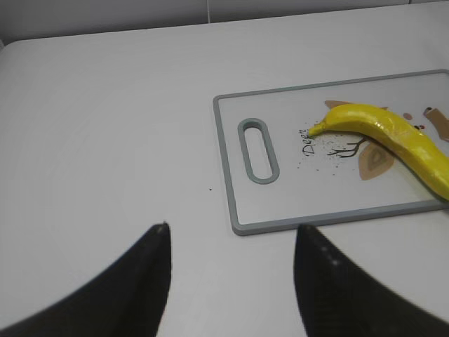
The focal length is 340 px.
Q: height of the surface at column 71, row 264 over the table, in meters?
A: 0.000 m
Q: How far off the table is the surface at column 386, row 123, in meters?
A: 0.036 m
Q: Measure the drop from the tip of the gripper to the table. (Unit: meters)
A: 0.229 m
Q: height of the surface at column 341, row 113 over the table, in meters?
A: 0.032 m
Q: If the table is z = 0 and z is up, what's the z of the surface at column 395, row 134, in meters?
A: 0.033 m
